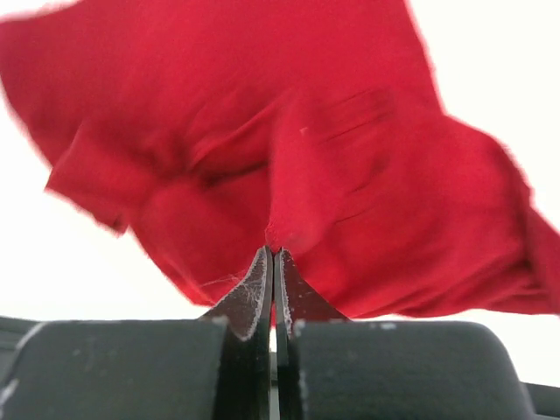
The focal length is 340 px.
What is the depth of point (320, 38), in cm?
30.7
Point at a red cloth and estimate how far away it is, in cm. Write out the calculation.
Location: (214, 127)
Endpoints: (46, 158), (508, 158)
Size in the image = 508 - 46 = 462 px
Real size ≈ 41.9 cm
Depth = focal length × real size / size in the image = 340 × 41.9 / 462 = 30.8 cm
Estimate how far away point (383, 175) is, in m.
0.304
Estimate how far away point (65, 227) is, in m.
0.308
